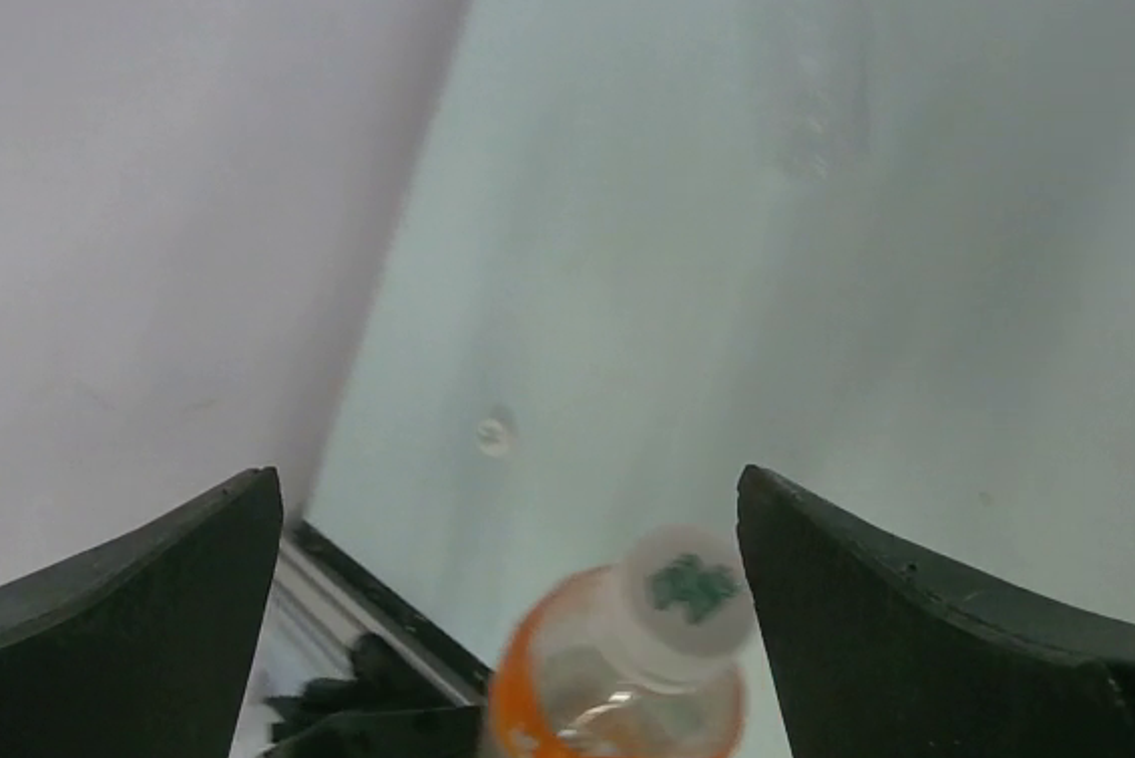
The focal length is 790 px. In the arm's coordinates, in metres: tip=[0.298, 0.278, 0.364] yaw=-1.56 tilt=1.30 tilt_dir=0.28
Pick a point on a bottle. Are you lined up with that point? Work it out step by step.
Bottle: at (617, 690)
Where the gripper would land if lowered vertically: (992, 585)
Gap right in the picture ≈ -0.013 m
Gap up in the picture ≈ -0.039 m
Picture right, in the arm's axes = (cos(yaw), sin(yaw)) = (cos(-1.56), sin(-1.56)) = (0.011, -1.000)
Picture up, in the arm's axes = (-sin(yaw), cos(yaw)) = (1.000, 0.011)
Move = gap right × picture right + gap up × picture up = -0.013 × (0.011, -1.000) + (-0.039) × (1.000, 0.011) = (-0.039, 0.013) m
New position = tip + move = (0.298, 0.278) + (-0.039, 0.013) = (0.259, 0.291) m
Distance to move = √((-0.039)² + 0.013²) = 0.041 m
Lined up (within 0.02 m)? 0.041 ≥ 0.02, so no
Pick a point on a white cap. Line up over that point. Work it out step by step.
White cap: at (675, 606)
Where the gripper would land if lowered vertically: (992, 585)
Gap right in the picture ≈ 0.008 m (measured parallel to the ground, though from here the point appears left of the landing spot)
Gap up in the picture ≈ -0.021 m
Picture right, in the arm's axes = (cos(yaw), sin(yaw)) = (cos(-1.56), sin(-1.56)) = (0.011, -1.000)
Picture up, in the arm's axes = (-sin(yaw), cos(yaw)) = (1.000, 0.011)
Move = gap right × picture right + gap up × picture up = 0.008 × (0.011, -1.000) + (-0.021) × (1.000, 0.011) = (-0.021, -0.008) m
New position = tip + move = (0.298, 0.278) + (-0.021, -0.008) = (0.277, 0.270) m
Distance to move = √((-0.021)² + (-0.008)²) = 0.022 m
Already lined up (within 0.02 m)? 0.022 ≥ 0.02, so no
